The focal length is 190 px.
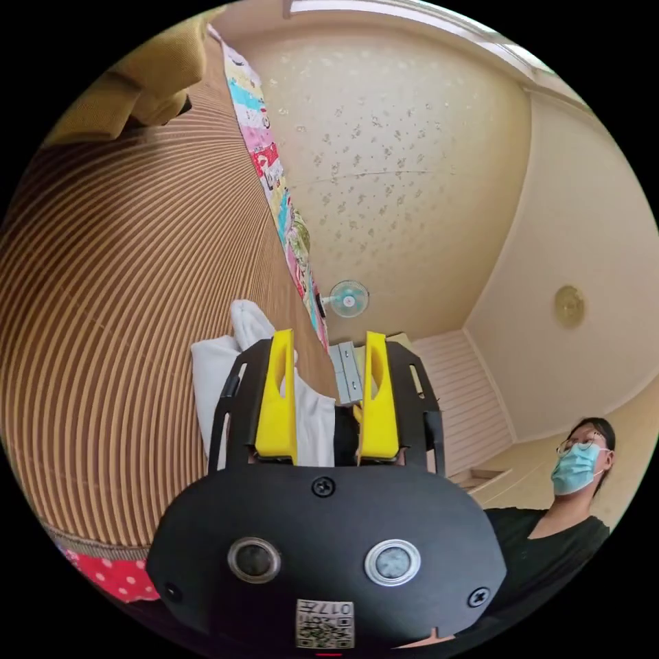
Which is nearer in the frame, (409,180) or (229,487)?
(229,487)

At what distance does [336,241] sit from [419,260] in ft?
3.354

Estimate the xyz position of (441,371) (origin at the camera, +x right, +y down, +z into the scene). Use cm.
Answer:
(189.5, 61.8, 309.5)

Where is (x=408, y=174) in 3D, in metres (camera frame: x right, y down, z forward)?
(0.628, -1.379, 1.227)

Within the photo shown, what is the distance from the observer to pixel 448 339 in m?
3.375

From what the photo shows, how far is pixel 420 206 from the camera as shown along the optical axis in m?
1.484

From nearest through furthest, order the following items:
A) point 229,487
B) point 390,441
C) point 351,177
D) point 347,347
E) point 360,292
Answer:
point 229,487 < point 390,441 < point 351,177 < point 360,292 < point 347,347

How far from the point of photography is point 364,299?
1.935m

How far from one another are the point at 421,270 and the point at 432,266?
0.468ft

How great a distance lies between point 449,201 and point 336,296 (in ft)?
5.024

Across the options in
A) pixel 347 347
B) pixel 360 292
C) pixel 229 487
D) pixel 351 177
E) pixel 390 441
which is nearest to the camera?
pixel 229 487

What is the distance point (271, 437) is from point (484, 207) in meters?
2.606

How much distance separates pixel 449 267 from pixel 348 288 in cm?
144.4

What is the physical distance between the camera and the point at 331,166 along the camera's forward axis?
113.5 cm

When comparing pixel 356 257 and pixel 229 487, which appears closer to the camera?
pixel 229 487

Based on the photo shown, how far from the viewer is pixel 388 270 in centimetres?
211.0

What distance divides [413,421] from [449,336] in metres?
4.004

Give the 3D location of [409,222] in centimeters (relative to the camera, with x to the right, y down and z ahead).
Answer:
(73.7, -111.9, 162.0)

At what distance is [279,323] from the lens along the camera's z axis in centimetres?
59.9

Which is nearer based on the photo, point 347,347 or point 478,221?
point 478,221

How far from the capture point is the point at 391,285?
90.71 inches

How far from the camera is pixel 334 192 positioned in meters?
1.318

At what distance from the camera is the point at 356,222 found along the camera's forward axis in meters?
1.572
